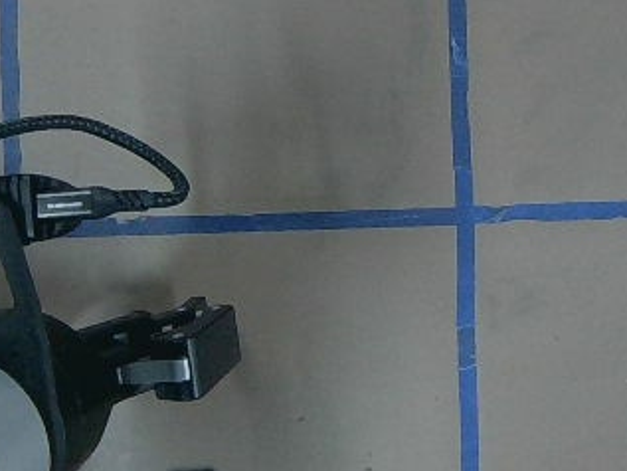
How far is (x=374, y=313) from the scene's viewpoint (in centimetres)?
51.2

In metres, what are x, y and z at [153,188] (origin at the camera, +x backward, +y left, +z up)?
(-0.514, 0.087, 0.026)

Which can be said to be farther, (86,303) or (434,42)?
(86,303)

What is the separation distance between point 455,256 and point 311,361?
99mm

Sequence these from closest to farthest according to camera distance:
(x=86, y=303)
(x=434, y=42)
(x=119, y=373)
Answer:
(x=119, y=373)
(x=434, y=42)
(x=86, y=303)

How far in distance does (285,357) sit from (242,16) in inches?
7.42

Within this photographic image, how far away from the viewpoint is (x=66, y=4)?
50.7 cm

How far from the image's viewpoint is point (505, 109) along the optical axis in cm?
49.3

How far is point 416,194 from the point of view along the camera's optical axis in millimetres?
503

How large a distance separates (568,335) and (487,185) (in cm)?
9.6

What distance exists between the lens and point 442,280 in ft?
1.663

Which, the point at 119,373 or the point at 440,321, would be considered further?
the point at 440,321

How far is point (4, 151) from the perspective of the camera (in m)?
0.519

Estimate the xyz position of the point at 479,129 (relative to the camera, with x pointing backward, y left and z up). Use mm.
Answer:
(-495, -91, 58)

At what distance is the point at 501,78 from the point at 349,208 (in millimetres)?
111

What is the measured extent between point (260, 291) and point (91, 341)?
0.417 ft

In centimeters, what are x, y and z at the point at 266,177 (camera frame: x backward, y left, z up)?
(-50.9, 2.6, 3.2)

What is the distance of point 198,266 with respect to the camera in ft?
1.698

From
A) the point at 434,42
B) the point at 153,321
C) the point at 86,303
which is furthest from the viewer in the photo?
the point at 86,303

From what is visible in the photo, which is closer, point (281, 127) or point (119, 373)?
point (119, 373)

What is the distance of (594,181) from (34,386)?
0.302m

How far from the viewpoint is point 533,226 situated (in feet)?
1.638

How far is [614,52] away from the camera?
48.4cm
